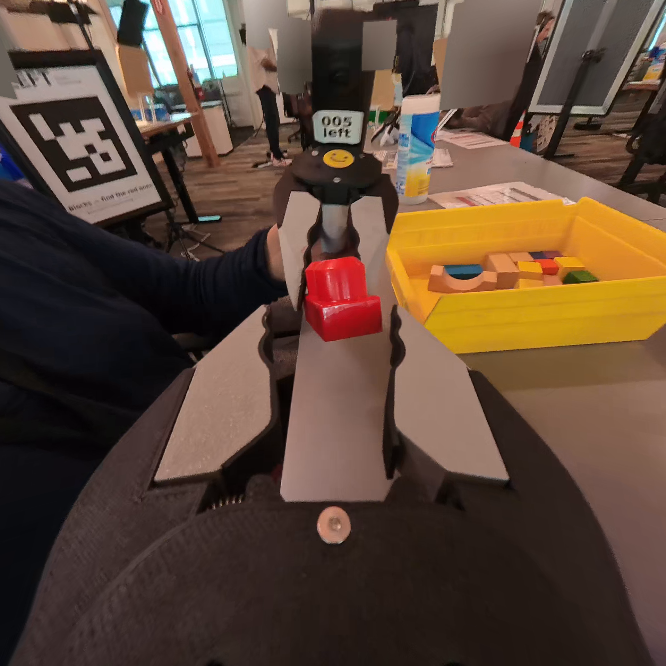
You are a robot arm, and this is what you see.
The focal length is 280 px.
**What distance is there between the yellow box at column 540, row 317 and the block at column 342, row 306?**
The distance from the yellow box at column 540, row 317 to the block at column 342, row 306 is 263 mm.

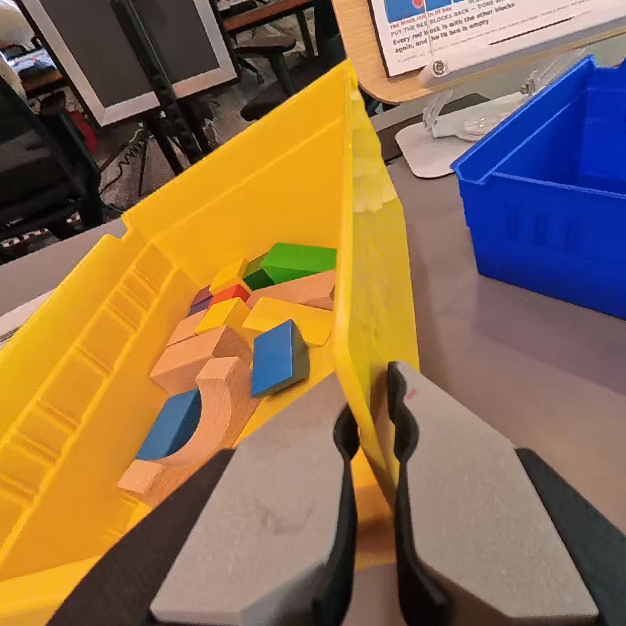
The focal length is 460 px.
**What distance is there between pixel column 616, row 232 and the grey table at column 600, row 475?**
The distance from pixel column 616, row 232 to the grey table at column 600, row 475 is 154 mm.

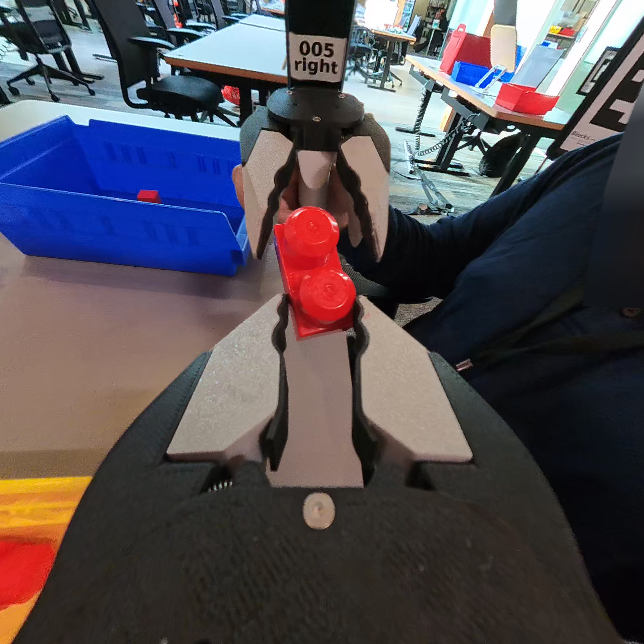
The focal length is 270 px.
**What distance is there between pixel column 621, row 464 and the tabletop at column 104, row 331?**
The distance from pixel column 621, row 464 to the tabletop at column 104, row 331 is 466 mm.

